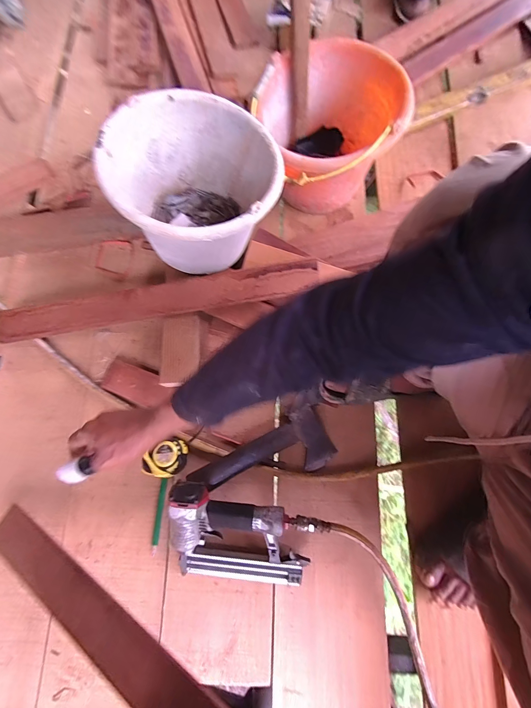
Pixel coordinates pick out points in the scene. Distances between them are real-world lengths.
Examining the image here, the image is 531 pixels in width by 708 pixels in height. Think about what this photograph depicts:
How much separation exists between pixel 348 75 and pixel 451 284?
2.239 ft

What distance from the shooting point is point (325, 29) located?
770mm

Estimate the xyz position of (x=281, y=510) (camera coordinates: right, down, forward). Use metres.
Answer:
(0.027, 0.260, 0.509)

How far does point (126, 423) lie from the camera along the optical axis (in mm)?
379

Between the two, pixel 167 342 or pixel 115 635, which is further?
pixel 167 342

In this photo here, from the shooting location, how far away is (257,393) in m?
0.321

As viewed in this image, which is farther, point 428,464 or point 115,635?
point 428,464

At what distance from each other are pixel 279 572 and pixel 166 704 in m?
0.227

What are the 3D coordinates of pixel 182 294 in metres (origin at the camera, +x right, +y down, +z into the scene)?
(-0.158, -0.113, 0.586)

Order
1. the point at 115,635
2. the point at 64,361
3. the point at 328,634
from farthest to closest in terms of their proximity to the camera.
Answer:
the point at 64,361
the point at 328,634
the point at 115,635

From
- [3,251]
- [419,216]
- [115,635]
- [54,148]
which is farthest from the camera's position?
[54,148]

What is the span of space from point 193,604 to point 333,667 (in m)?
0.260

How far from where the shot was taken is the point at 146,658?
15.31 inches

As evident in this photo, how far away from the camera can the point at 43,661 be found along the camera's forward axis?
1.735 feet

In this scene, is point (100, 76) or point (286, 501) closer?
point (286, 501)

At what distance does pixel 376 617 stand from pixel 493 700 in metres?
0.227

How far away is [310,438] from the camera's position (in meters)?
0.605

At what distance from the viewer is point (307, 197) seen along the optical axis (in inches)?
25.25

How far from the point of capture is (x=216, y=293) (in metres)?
0.577

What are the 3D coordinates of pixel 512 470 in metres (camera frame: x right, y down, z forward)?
(0.306, 0.144, 0.381)

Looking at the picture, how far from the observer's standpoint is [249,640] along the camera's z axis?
53.0cm

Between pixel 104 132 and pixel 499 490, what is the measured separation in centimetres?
74.1

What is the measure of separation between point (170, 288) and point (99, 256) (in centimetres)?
23.9
